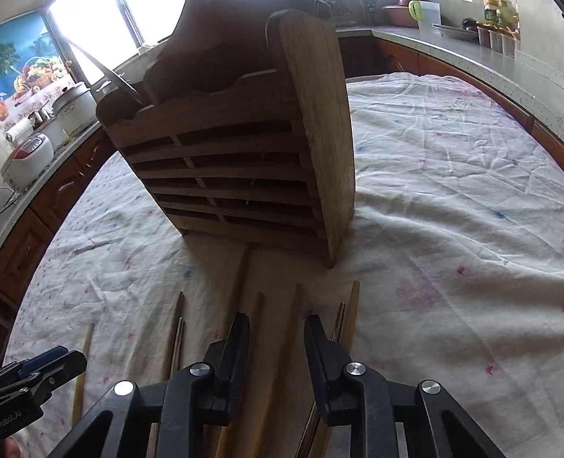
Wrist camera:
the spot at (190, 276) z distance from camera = 0.168 m
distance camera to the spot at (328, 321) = 0.125 m
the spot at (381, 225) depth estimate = 0.156 m
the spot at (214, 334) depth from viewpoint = 0.133 m
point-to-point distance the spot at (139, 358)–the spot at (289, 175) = 0.144 m
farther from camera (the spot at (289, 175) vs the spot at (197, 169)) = the spot at (197, 169)
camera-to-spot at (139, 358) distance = 0.131 m
